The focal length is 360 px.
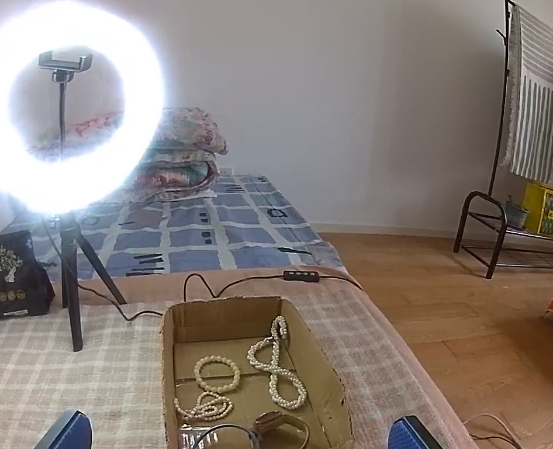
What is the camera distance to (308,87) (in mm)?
1674

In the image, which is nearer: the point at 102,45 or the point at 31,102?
the point at 102,45

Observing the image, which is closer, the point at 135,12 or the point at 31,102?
the point at 31,102

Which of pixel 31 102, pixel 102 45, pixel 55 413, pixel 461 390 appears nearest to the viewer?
pixel 55 413

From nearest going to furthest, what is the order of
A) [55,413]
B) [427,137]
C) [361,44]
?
[55,413] → [361,44] → [427,137]

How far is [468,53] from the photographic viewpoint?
174.6 cm

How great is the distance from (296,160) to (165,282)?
126.3 cm

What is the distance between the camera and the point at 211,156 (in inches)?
48.15

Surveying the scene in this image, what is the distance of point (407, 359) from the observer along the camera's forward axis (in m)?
0.459

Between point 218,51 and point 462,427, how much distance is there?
1650 millimetres

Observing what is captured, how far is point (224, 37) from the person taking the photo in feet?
4.960

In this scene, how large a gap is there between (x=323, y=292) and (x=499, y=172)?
166.5cm

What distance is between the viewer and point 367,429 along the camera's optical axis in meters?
0.344

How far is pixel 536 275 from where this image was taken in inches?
68.38

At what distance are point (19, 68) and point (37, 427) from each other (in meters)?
0.451

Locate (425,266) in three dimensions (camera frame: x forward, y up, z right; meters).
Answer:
(1.649, -0.172, 0.731)

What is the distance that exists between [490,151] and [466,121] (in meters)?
0.279

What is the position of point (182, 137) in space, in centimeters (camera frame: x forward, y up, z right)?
(111.6, 29.1, -29.1)

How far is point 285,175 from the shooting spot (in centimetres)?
179.8

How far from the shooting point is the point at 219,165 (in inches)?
67.37

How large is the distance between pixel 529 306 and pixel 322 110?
4.443 feet

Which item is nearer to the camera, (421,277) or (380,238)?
(421,277)

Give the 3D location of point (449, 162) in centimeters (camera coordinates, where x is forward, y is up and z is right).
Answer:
(195.7, 41.1, 102.4)
